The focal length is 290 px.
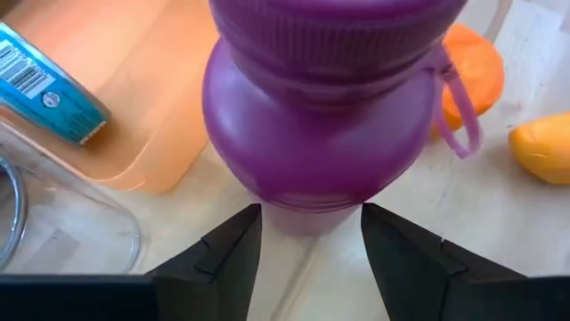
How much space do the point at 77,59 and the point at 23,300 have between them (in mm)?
284

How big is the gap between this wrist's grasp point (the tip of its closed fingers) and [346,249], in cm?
9.9

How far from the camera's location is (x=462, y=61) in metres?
0.177

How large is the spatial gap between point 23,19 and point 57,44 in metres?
0.046

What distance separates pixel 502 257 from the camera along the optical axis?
190mm

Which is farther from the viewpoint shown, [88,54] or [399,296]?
[88,54]

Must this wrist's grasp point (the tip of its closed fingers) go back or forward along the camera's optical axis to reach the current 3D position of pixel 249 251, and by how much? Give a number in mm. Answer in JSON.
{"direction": "back", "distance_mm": 26}

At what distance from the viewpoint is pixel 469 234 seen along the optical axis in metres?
0.196

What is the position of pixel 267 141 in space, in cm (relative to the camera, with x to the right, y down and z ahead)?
(-0.5, -0.5, 7.2)

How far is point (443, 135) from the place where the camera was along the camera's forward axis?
0.199 m

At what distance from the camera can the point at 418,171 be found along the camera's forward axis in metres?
0.210

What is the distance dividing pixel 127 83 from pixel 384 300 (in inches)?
9.83

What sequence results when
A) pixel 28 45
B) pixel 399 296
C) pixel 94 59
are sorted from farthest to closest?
1. pixel 94 59
2. pixel 28 45
3. pixel 399 296

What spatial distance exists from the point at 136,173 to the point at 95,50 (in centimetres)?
16.9

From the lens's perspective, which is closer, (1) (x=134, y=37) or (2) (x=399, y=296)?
(2) (x=399, y=296)

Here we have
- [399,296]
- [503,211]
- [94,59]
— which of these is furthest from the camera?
[94,59]

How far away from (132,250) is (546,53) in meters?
0.361

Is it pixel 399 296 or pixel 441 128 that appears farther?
pixel 441 128

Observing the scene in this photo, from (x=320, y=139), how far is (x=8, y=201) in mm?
259

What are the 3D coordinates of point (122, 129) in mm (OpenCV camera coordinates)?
(-131, -27, 227)

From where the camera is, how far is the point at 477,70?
174mm

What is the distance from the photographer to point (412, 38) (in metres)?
0.045

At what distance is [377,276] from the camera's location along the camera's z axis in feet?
0.302

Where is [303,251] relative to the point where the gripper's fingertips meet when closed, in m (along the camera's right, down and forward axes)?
(0.001, 0.041, 0.086)

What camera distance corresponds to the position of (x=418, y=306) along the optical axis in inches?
2.76

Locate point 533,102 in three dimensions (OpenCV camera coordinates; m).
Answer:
(0.195, -0.048, 0.226)

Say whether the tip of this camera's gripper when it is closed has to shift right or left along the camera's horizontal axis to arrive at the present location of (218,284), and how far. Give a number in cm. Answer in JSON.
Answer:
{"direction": "left", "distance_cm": 2.4}
